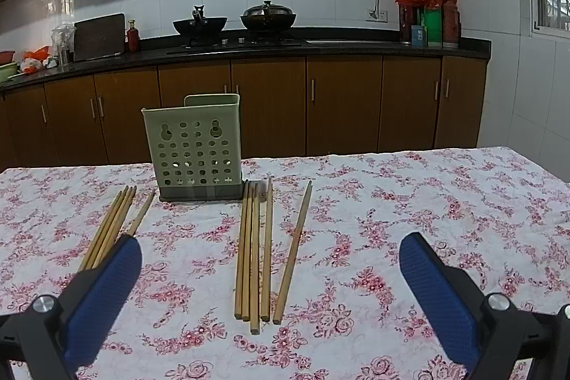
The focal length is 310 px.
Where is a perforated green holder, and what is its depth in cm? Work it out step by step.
Position in the image: (195, 151)
Edge pixels: (190, 95), (193, 200)
Size in pixels = sqrt((193 - 190)**2 + (200 - 95)**2) = 105 px
Real size ~ 16.0 cm
Distance from the camera = focal length * real size / size in pixels = 310 * 16.0 / 105 = 47.2 cm
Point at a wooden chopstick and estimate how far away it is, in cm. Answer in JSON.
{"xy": [305, 201], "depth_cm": 44.7}
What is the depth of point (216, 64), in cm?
153.2
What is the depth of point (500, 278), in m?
0.261
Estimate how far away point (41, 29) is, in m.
1.856
